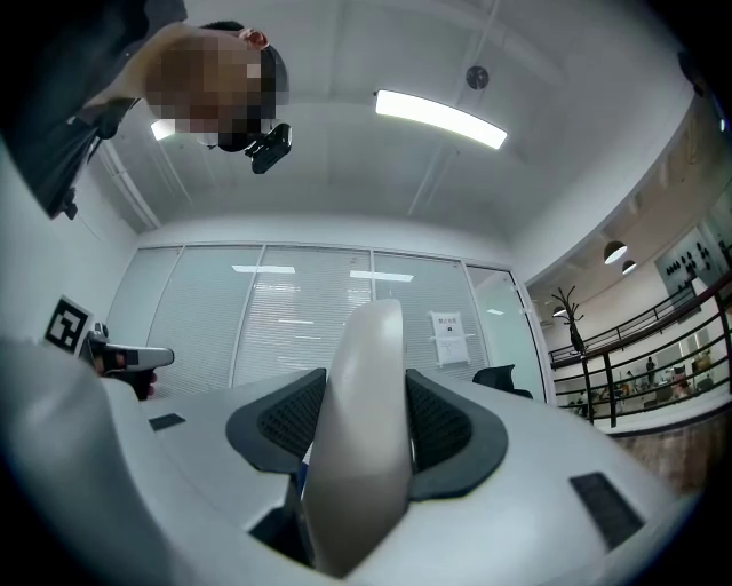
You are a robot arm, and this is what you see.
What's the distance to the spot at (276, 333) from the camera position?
The distance from the camera to the spot at (276, 333) is 1.21 m.

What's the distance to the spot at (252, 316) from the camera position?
The distance from the camera to the spot at (252, 316) is 1.24 m.

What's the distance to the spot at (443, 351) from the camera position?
The distance from the camera to the spot at (443, 351) is 1.32 m.

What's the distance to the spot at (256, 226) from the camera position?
The distance from the camera to the spot at (256, 226) is 1.66 m.

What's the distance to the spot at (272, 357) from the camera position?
The distance from the camera to the spot at (272, 357) is 1.13 m.

